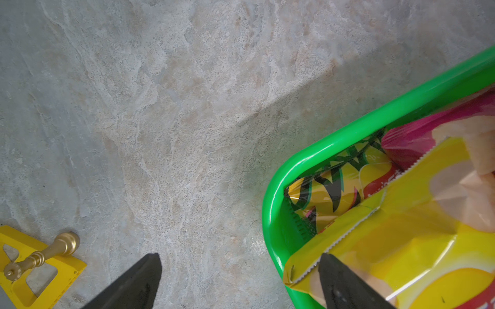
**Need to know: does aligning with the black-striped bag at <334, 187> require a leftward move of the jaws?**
no

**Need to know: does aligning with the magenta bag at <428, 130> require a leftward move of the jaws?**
no

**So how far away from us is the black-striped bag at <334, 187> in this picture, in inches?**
6.5

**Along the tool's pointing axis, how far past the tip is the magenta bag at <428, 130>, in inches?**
2.8

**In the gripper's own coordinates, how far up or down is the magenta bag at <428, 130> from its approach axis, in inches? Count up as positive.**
1.8

